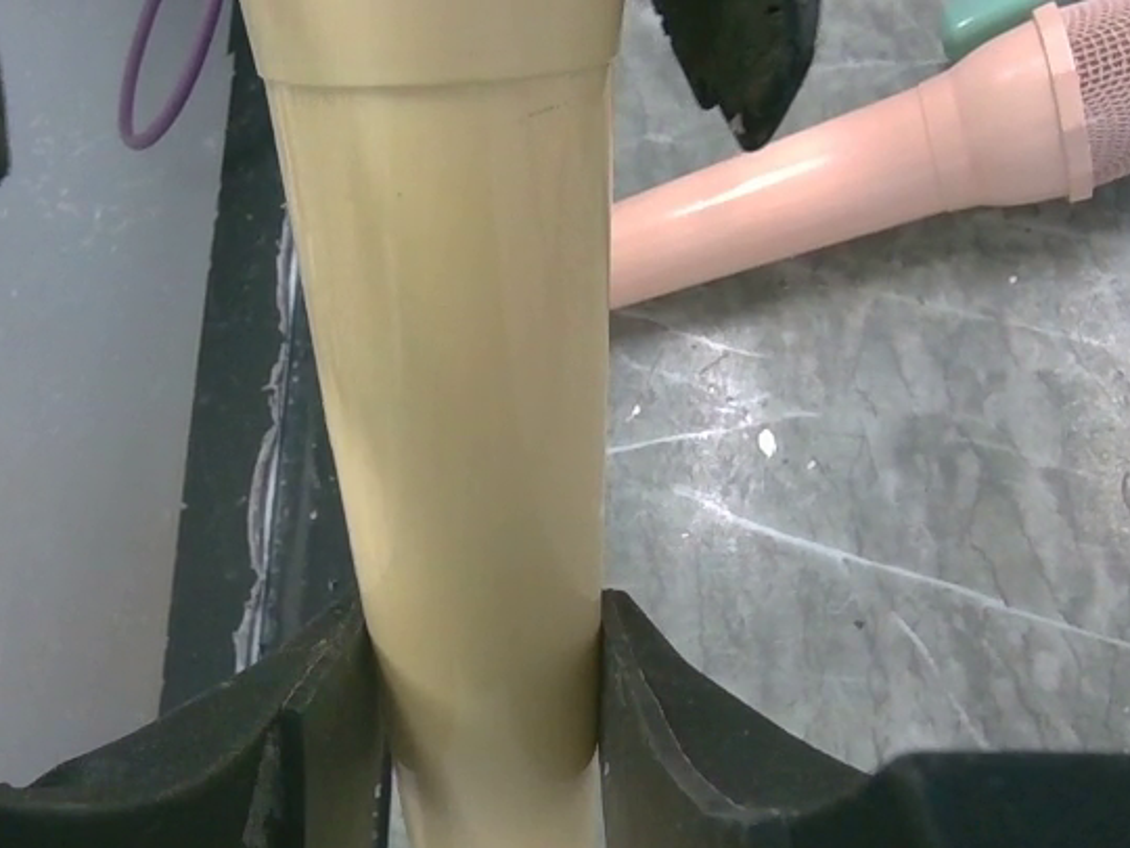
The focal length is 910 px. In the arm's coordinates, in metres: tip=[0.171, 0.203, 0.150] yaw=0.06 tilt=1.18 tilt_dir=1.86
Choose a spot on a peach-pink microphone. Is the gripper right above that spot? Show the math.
Peach-pink microphone: at (1082, 95)
Where the gripper would land: (487, 612)
Offset right in the image ≈ 0.105 m
Offset up in the image ≈ 0.129 m
Image right, in the arm's axes = (cos(yaw), sin(yaw)) = (cos(0.06), sin(0.06)) = (0.998, 0.060)
Image up, in the arm's axes = (-sin(yaw), cos(yaw)) = (-0.060, 0.998)
Move = offset right × image right + offset up × image up = 0.105 × (0.998, 0.060) + 0.129 × (-0.060, 0.998) = (0.097, 0.135) m
New position = tip + move = (0.171, 0.203) + (0.097, 0.135) = (0.268, 0.338) m
Distance to move = √(0.097² + 0.135²) = 0.166 m
Lined up (within 0.02 m)? 0.166 ≥ 0.02, so no
